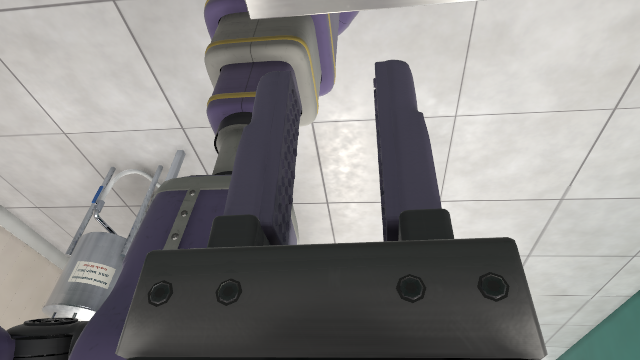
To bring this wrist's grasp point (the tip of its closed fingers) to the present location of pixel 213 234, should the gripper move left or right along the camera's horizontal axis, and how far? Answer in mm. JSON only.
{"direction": "left", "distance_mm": 28}

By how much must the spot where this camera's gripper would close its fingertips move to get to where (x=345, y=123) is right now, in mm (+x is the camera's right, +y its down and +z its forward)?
(105, -214, 1582)

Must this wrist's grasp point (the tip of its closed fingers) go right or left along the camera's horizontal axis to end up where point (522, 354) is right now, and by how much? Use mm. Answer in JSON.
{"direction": "right", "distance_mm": 24}

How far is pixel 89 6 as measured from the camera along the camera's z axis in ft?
4.486

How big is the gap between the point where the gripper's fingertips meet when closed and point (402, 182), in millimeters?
50

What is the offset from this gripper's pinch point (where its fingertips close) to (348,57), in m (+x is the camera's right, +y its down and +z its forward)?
(0.100, -0.420, 1.326)

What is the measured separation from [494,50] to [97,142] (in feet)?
5.896

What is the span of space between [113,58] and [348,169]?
1.109m

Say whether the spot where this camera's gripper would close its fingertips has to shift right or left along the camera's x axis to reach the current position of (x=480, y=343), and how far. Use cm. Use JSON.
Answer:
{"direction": "right", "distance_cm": 1.9}

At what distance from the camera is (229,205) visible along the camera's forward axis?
9.4cm

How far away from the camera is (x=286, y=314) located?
2.60 inches

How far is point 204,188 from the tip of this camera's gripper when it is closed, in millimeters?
448

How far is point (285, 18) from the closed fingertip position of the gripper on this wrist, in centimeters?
70.0

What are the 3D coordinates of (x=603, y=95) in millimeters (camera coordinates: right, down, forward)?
(1078, -321, 1503)

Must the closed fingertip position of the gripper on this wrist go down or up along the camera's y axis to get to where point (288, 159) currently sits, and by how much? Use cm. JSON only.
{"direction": "down", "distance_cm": 2.4}

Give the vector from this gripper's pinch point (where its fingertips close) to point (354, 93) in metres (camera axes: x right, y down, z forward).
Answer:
(0.133, -0.315, 1.453)

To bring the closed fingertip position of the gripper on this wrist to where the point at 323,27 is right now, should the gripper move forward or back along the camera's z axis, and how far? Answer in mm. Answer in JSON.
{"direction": "forward", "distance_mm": 684}

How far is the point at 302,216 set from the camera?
2.305 m

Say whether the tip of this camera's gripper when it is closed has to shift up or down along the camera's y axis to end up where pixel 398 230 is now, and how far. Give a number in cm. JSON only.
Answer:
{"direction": "down", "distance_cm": 4.1}

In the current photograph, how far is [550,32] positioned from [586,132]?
56.0 cm
